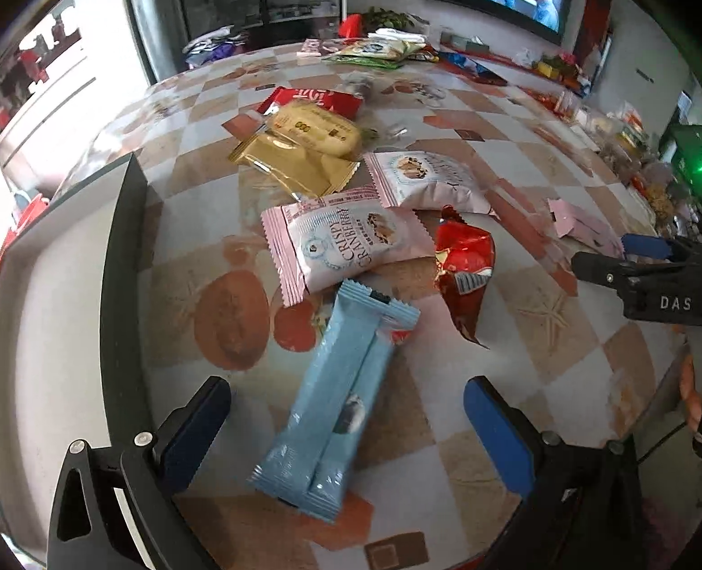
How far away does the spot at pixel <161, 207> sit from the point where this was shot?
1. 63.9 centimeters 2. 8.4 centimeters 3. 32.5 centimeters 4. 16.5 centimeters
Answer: 4.
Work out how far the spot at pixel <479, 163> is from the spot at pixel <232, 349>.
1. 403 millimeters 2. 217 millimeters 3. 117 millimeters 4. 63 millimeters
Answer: 2.
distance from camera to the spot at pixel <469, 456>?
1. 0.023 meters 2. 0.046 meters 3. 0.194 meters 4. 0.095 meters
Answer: 4.
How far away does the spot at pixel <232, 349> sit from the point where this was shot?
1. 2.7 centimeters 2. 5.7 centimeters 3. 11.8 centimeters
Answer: 3.
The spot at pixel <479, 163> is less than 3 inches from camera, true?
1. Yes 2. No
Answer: 2.
